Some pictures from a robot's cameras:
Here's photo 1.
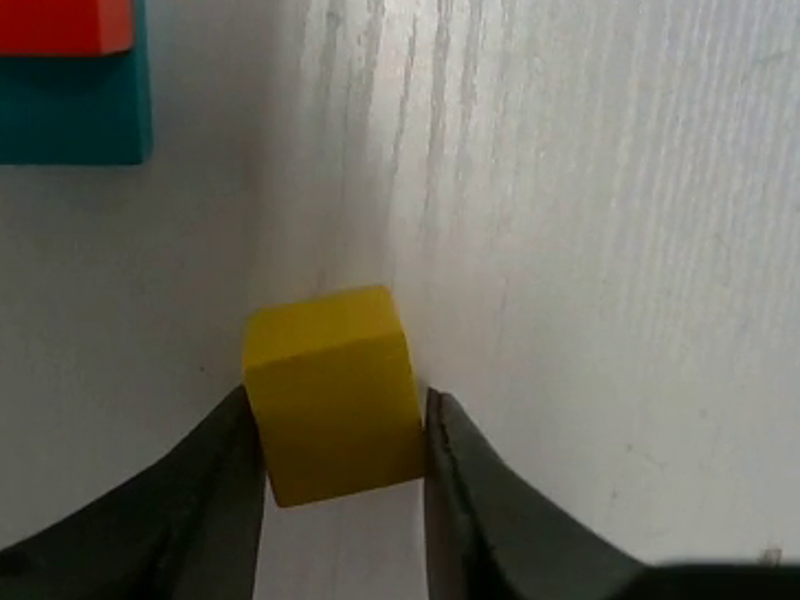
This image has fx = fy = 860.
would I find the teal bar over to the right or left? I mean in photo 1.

left

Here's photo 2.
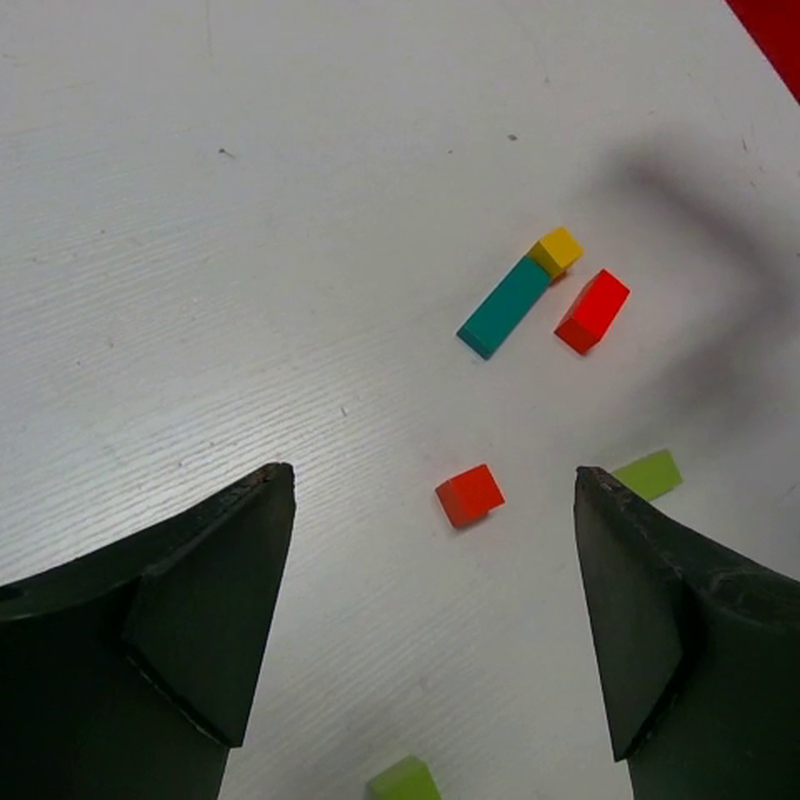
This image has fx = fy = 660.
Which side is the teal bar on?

right

